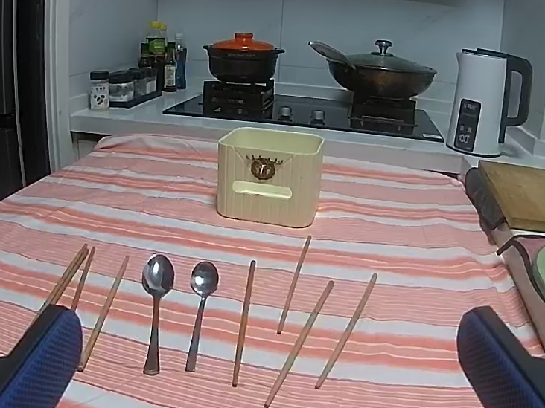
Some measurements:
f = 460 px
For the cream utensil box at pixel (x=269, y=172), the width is 16.4 centimetres.
